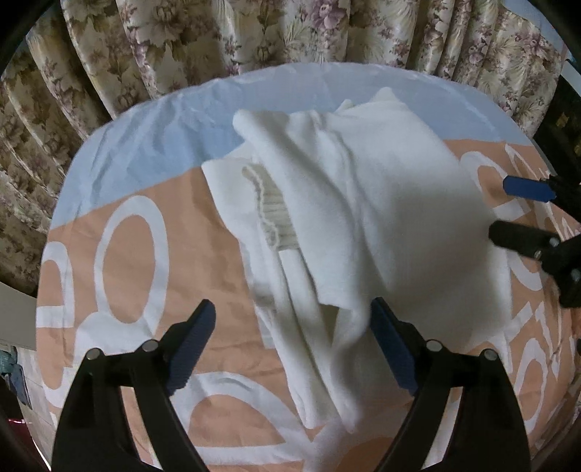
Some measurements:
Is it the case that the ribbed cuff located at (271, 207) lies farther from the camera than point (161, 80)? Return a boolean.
False
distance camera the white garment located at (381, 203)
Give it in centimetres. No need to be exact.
13 cm
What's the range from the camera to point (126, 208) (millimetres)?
194 mm
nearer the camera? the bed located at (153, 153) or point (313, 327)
Point (313, 327)
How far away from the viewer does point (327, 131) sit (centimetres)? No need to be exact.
17 cm
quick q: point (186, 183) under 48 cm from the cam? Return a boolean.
True
